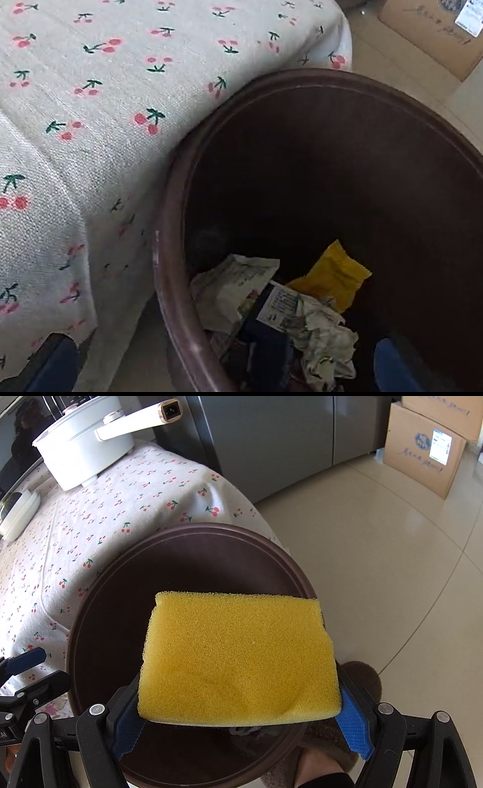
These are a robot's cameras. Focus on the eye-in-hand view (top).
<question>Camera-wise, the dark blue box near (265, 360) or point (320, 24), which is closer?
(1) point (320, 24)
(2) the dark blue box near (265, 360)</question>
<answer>(1) point (320, 24)</answer>
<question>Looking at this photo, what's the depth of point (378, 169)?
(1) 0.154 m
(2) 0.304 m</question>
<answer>(2) 0.304 m</answer>
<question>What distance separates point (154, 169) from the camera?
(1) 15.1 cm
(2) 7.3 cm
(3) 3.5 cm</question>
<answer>(1) 15.1 cm</answer>
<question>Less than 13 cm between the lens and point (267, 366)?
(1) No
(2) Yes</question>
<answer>(1) No</answer>
